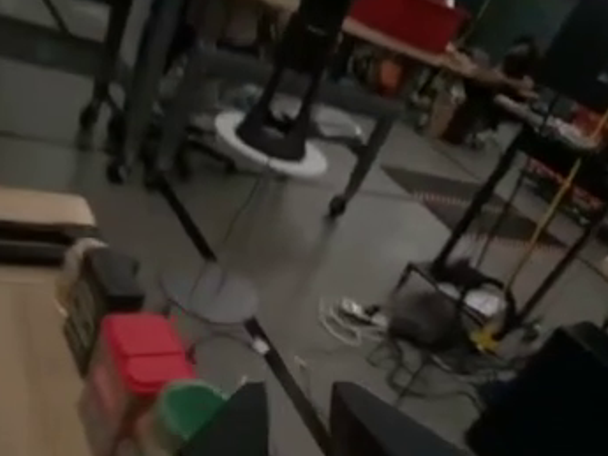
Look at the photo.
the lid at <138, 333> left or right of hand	Left.
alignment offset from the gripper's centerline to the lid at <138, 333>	Left: 3.2 in and down: 3.5 in.
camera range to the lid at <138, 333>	14.2 in.
